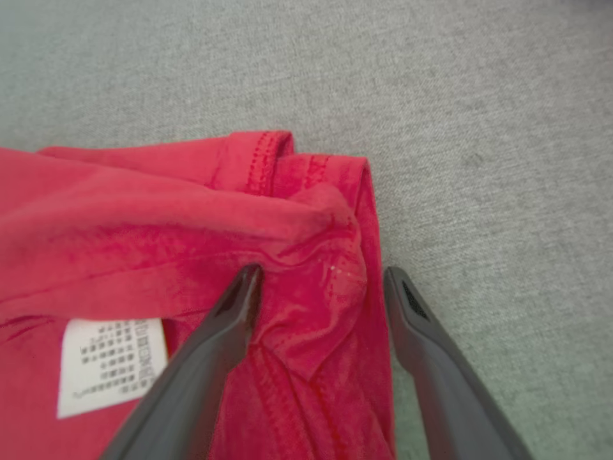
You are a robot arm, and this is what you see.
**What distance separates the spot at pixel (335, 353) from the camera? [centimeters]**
approximately 9.0 centimeters

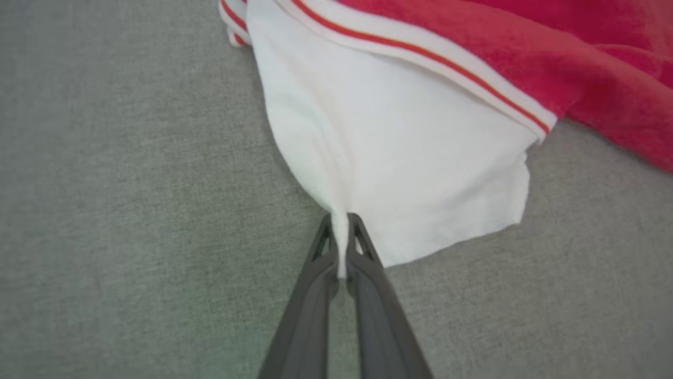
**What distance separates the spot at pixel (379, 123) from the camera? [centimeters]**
approximately 11.9 centimeters

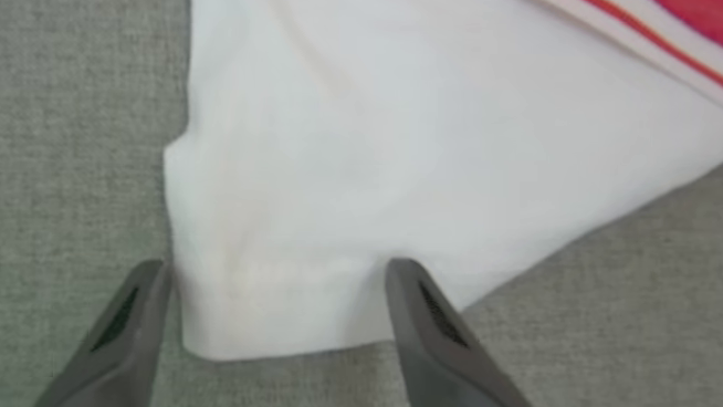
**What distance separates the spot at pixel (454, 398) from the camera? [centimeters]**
approximately 7.7 centimeters

